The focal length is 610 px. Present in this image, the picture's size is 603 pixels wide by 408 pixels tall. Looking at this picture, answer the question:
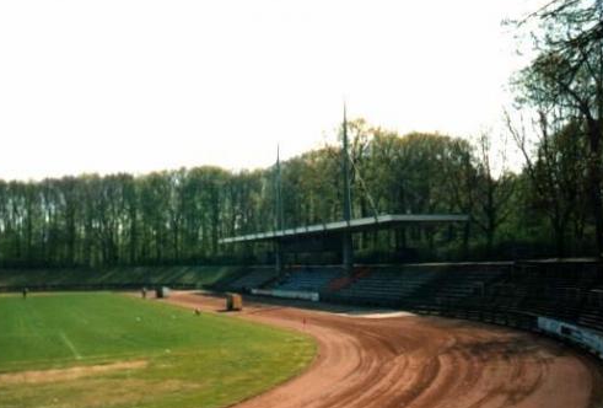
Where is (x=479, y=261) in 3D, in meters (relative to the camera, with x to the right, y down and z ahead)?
(16.39, 5.26, 56.01)

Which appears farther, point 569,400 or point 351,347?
point 351,347

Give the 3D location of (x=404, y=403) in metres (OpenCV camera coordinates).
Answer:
(3.12, 6.03, 18.40)

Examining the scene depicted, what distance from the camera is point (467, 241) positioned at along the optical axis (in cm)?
6742

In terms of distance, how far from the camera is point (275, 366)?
2546cm

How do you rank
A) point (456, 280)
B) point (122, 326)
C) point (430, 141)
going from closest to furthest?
point (122, 326), point (456, 280), point (430, 141)

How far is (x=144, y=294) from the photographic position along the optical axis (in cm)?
7357

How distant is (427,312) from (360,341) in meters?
13.4

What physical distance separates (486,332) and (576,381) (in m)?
12.8

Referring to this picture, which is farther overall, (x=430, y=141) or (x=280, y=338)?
(x=430, y=141)

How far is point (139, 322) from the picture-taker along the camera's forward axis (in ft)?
142

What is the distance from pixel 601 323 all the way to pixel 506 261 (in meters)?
24.6

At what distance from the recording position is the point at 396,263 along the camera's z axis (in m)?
60.9

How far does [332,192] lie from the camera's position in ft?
261

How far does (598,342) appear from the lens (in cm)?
2396

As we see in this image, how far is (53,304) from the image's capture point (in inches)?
2391

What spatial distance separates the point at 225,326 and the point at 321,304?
1631 cm

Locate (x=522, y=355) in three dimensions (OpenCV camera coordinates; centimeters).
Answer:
(928, 637, 2546)

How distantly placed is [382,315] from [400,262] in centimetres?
1719

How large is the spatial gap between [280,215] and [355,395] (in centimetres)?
5257

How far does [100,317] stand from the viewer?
46914 millimetres

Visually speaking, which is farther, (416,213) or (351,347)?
(416,213)

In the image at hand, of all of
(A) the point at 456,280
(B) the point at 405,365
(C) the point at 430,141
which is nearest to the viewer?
(B) the point at 405,365
